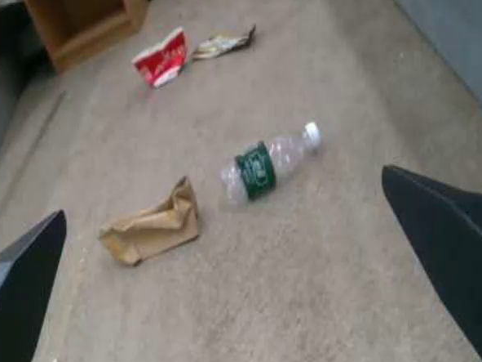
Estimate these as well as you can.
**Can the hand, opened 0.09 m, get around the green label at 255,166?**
yes

